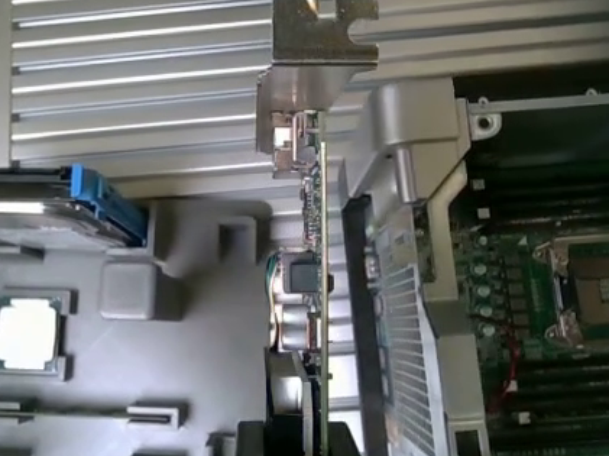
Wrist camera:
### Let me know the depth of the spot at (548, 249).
16.1 in

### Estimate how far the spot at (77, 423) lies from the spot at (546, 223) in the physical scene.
14.1 in

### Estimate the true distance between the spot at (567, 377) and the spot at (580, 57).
9.7 in

